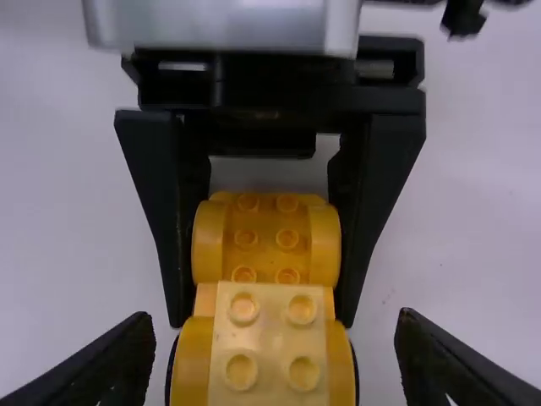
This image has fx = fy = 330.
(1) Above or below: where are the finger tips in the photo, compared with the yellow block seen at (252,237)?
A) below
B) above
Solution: A)
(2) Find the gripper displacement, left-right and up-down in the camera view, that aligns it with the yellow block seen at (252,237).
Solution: Left 0.3 inches, then up 0.3 inches.
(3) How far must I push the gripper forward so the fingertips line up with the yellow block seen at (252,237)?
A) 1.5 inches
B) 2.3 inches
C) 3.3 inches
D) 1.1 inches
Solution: A)
